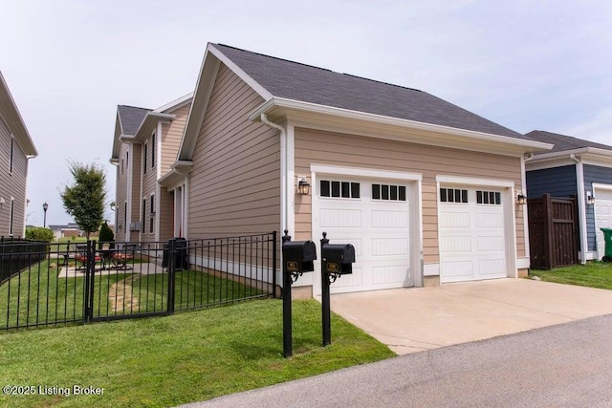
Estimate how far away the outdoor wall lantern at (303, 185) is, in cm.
652.7
